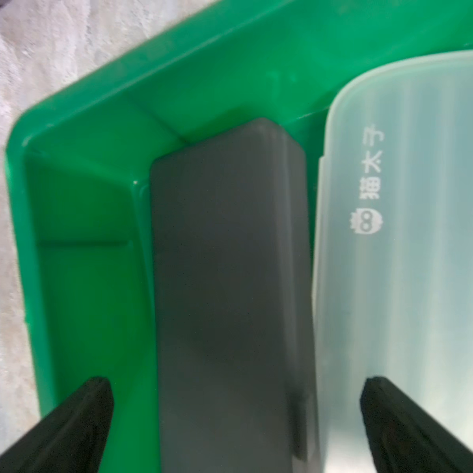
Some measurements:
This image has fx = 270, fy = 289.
From the fingertips, the distance to the black case near (228, 188) comes to 0.072 m.
